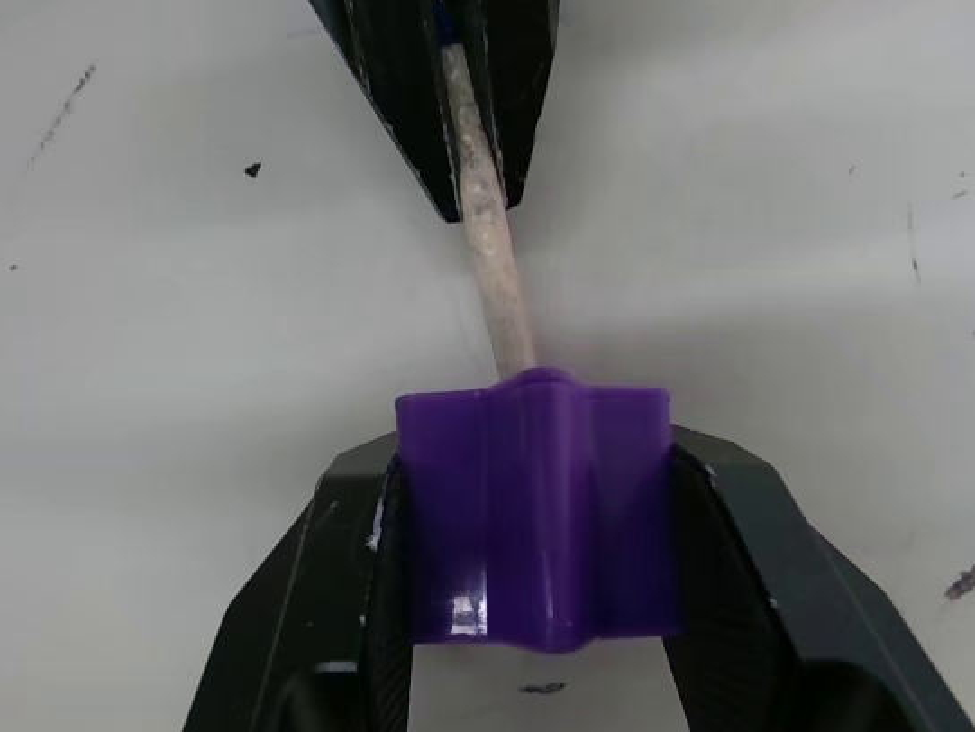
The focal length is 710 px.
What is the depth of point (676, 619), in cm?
7.8
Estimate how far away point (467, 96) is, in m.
0.09
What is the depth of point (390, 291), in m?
0.10
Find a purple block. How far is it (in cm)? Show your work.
Location: (537, 473)
Opposite edges: (530, 370), (547, 649)
Apparent size = √((547 - 530)² + (649 - 370)²) = 280 px
True size ≈ 3.0 cm
Depth = focal length × true size / apparent size = 710 × 3.0 / 280 = 7.6 cm
